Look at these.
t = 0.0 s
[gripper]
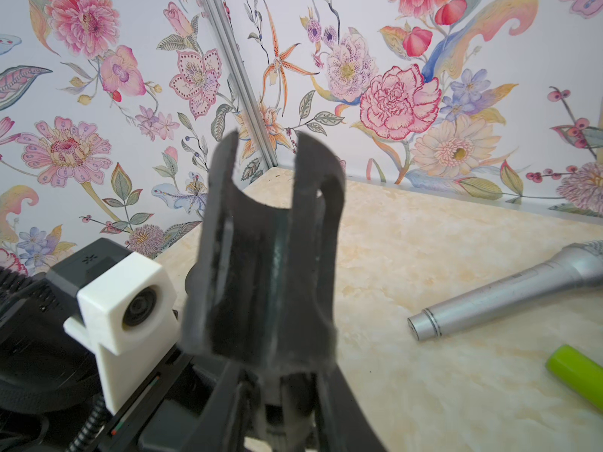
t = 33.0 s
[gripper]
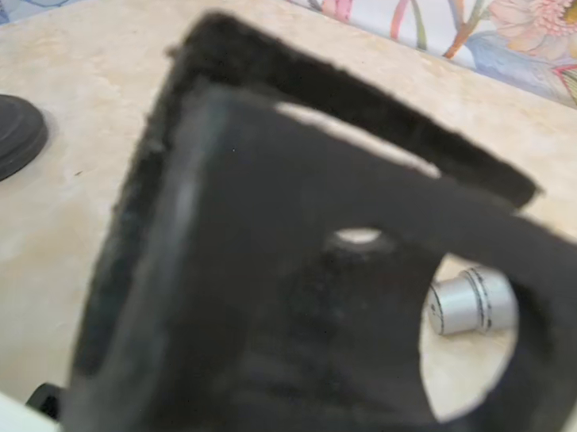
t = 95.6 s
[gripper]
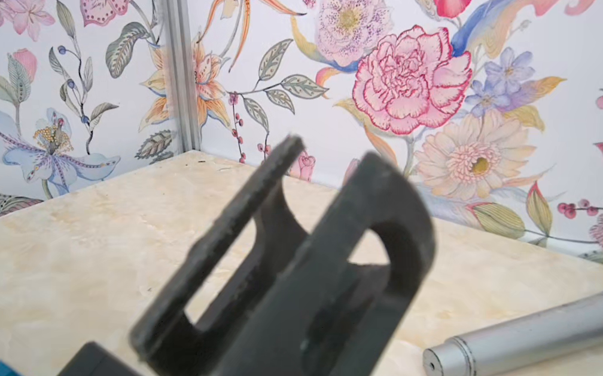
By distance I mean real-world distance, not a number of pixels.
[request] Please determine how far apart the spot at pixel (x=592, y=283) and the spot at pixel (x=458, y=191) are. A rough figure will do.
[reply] approximately 18 centimeters
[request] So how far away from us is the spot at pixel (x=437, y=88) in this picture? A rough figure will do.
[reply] approximately 56 centimeters
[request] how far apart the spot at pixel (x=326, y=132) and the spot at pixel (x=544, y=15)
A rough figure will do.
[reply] approximately 31 centimeters
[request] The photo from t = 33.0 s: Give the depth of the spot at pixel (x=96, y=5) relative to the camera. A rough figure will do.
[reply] approximately 64 centimeters
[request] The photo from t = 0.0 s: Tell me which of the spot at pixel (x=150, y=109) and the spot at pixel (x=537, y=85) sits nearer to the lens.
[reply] the spot at pixel (x=537, y=85)
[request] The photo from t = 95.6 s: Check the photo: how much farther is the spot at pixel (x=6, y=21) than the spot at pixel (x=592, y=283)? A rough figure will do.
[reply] approximately 10 centimeters
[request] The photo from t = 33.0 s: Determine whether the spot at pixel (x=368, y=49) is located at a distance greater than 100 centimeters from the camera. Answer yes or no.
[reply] no
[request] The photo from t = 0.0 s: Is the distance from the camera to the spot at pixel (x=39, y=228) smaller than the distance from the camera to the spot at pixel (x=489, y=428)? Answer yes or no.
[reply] no
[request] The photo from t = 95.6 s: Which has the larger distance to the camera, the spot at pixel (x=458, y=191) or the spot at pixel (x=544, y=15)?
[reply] the spot at pixel (x=458, y=191)
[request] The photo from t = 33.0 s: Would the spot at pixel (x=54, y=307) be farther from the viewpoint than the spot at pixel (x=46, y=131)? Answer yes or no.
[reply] no
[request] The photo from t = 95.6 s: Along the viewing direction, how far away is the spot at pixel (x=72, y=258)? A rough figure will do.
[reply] approximately 45 centimeters
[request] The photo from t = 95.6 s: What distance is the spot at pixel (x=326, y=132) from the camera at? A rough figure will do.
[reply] approximately 67 centimeters
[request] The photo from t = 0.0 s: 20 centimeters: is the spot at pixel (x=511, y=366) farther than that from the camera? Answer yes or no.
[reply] yes
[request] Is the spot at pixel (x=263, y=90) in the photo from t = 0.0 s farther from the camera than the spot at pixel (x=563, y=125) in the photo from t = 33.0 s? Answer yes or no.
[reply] yes
